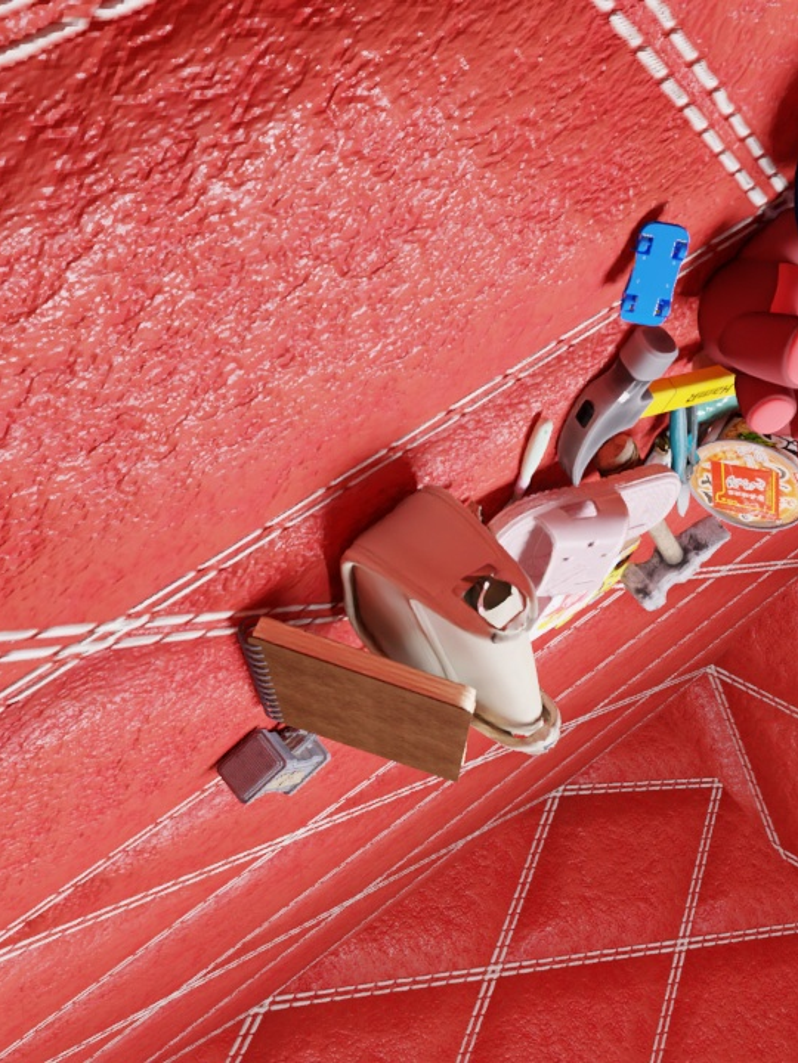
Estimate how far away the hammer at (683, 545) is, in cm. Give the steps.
Edge pixels: (659, 446), (609, 588)
Real span parallel to the image plane ≈ 14.6 cm
Apparent span = √((659 - 609)² + (588 - 446)²) = 151 px
Focal length ≈ 1360 px
Distance = focal length · real span / apparent span = 1360 · 14.6 / 151 = 131.5 cm
